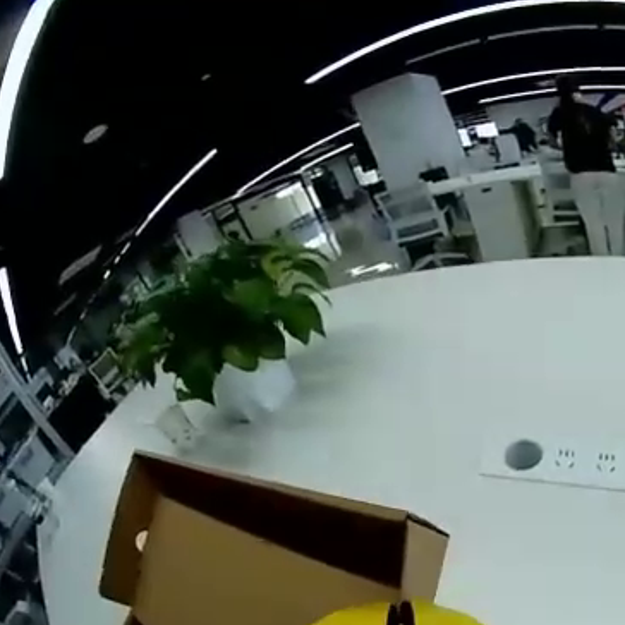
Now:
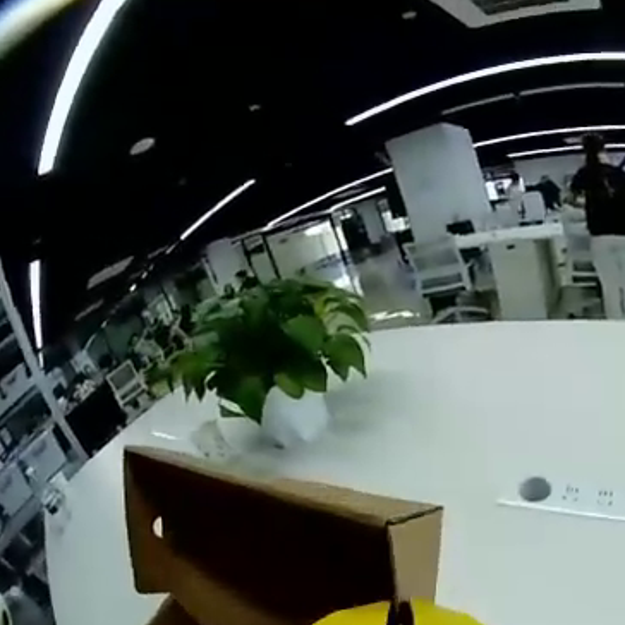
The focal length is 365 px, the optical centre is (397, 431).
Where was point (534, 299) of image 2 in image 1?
[515, 241]
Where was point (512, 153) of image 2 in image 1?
[483, 99]
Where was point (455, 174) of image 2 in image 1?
[425, 123]
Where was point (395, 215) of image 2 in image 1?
[366, 168]
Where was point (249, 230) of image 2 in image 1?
[219, 201]
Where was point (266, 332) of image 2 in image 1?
[209, 303]
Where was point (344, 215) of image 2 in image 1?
[314, 174]
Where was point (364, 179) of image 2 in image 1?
[331, 136]
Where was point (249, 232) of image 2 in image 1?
[219, 202]
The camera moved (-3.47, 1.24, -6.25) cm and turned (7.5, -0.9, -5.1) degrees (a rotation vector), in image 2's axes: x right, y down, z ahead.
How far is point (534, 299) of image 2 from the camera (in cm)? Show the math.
Match in image 1: (515, 241)
Lens distortion: too large to triangulate
Depth: about 275.9 cm
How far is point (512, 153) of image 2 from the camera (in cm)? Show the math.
Match in image 1: (483, 99)
Lens distortion: too large to triangulate
Depth: about 440.1 cm
